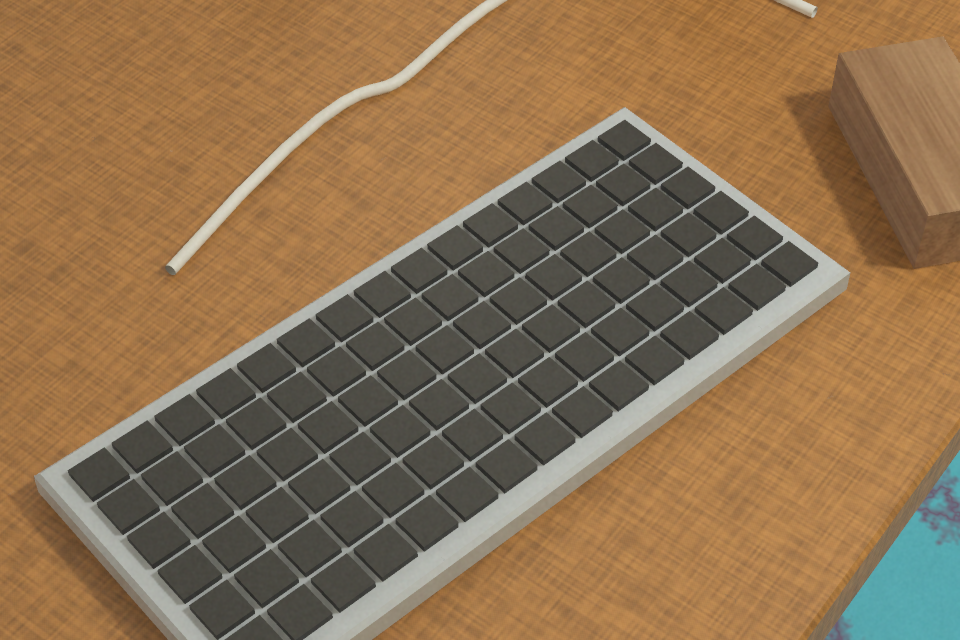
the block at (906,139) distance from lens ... 29.9 in
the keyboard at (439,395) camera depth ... 27.2 in
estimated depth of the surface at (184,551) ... 25.6 in
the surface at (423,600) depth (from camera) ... 25.6 in
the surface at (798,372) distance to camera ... 28.4 in
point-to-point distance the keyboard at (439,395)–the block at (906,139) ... 9.0 in
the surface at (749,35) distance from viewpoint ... 33.5 in
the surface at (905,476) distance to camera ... 27.1 in
